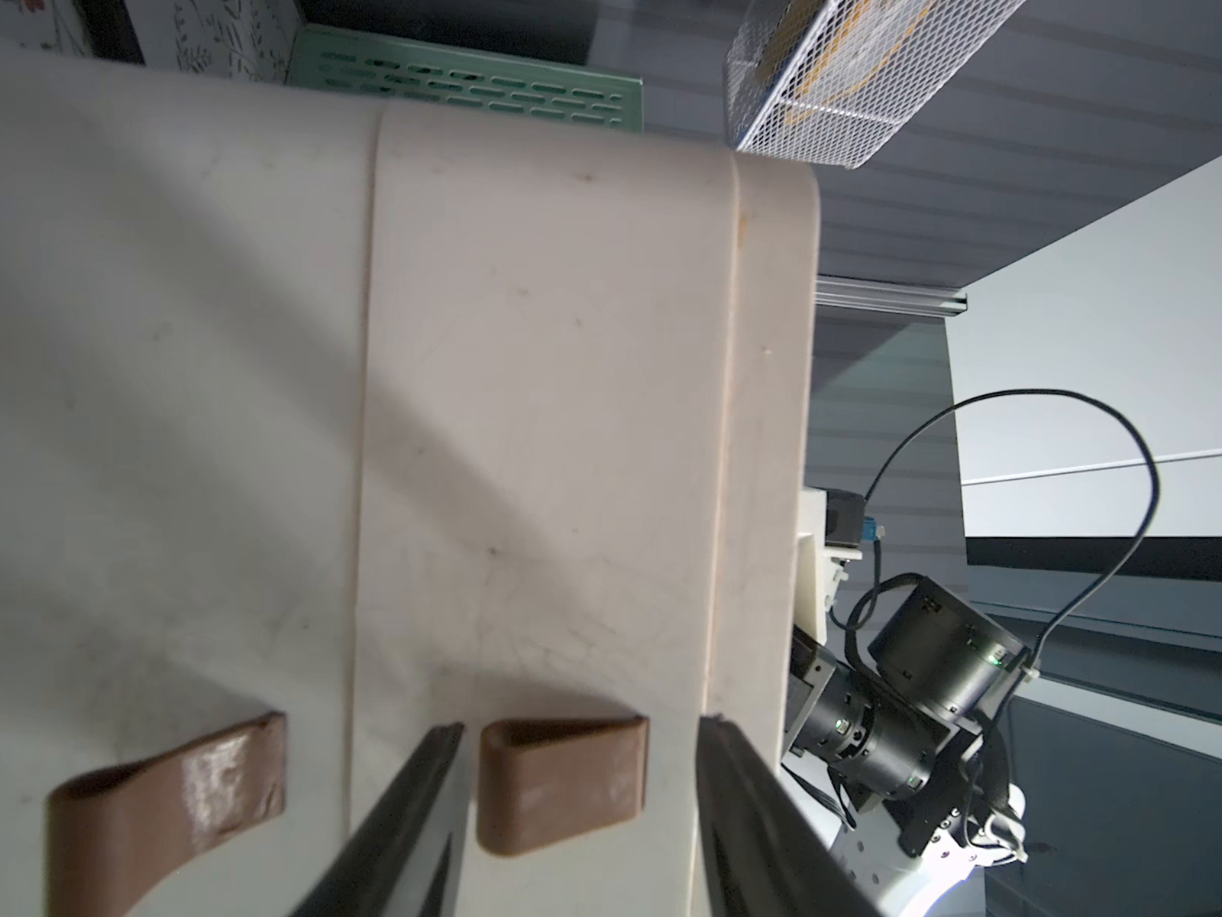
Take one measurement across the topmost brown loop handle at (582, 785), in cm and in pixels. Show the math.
Physical span ≈ 3.4 cm
Edges: (478, 789), (645, 784)
Apparent span = √((645 - 478)² + (789 - 784)²) = 167 px
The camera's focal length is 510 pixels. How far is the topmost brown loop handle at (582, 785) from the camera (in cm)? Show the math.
Depth = focal length × physical span / apparent span = 510 × 3.4 / 167 = 10.4 cm
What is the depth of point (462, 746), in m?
0.093
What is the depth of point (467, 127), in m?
0.104
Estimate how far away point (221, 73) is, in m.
0.304
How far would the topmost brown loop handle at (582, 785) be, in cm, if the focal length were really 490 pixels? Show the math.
Depth = focal length × physical span / apparent span = 490 × 3.4 / 167 = 10.0 cm
